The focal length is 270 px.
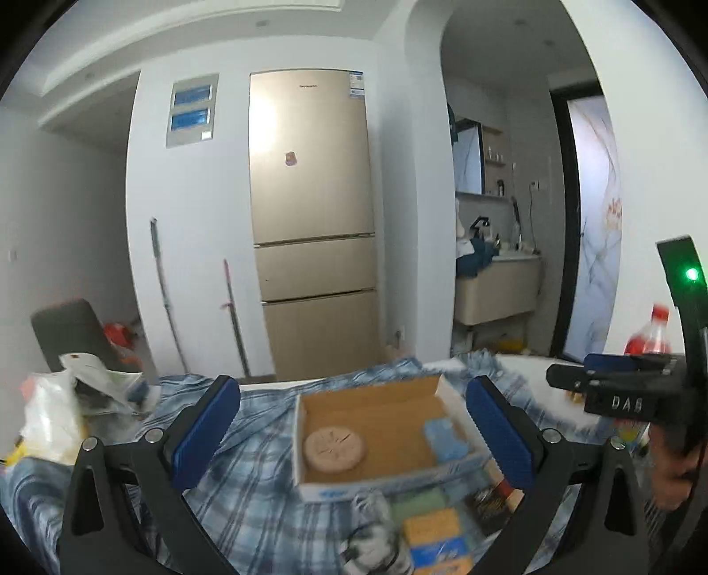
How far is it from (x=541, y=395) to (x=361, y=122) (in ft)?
3.903

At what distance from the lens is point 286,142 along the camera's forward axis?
0.972m

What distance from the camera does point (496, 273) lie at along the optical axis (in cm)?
145.9

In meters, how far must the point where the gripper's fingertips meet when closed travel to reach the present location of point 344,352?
1.175

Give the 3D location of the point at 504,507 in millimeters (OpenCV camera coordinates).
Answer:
(160, 222, 190)

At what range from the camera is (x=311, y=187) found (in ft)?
3.453

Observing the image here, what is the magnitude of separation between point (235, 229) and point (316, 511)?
5.033 ft

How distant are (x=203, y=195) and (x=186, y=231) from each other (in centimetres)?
23.4

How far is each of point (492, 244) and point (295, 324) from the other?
1196 millimetres

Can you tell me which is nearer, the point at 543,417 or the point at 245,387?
the point at 543,417

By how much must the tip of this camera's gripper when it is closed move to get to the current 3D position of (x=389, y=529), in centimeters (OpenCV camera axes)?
(3.5, 19.2, 6.4)

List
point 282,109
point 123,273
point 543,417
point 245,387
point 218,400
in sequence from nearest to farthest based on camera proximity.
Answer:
point 218,400, point 543,417, point 245,387, point 282,109, point 123,273

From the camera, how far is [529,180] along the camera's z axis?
66.86 inches

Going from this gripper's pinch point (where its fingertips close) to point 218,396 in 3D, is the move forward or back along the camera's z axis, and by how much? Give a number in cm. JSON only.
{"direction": "back", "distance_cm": 4.5}

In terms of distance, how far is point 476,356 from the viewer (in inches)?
21.14

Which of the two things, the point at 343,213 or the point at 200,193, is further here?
the point at 200,193

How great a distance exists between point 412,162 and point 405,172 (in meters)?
0.086

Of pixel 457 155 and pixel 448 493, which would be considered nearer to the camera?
pixel 448 493

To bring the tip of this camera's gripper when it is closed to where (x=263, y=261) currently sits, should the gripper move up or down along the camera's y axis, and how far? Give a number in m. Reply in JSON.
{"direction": "up", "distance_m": 0.190}

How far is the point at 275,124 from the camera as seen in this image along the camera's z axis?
935 millimetres

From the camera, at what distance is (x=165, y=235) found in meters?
1.343

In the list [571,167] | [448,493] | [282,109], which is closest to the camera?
[448,493]

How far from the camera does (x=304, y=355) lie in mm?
1237

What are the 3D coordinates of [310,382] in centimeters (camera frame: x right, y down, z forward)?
(-8.4, 16.4, 50.9)

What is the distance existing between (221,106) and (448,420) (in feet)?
6.150

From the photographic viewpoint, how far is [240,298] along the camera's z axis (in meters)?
1.573

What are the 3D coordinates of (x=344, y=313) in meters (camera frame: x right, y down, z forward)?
(-0.045, 0.070, 1.233)
